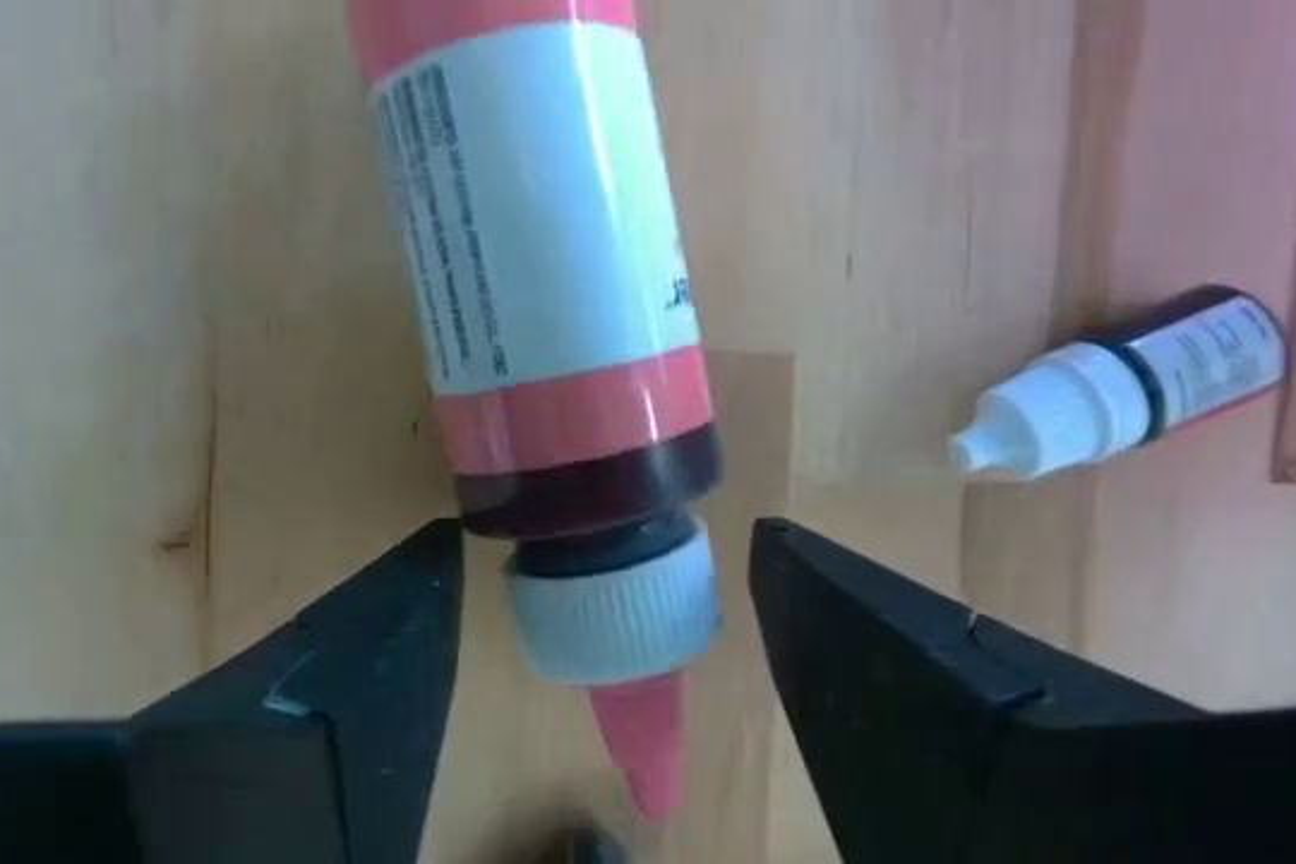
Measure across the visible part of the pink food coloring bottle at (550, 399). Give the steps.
True size ≈ 3.1 cm
Edges: (441, 422), (704, 369)
Size in the image = √((704 - 441)² + (422 - 369)²) = 268 px
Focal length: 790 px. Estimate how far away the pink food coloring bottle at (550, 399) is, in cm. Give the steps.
Distance = focal length × true size / size in the image = 790 × 3.1 / 268 = 9.1 cm
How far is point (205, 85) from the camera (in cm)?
10.9
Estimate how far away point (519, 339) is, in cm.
8.5
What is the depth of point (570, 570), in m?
0.091
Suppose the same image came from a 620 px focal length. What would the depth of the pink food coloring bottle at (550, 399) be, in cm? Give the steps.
Distance = focal length × true size / size in the image = 620 × 3.1 / 268 = 7.2 cm
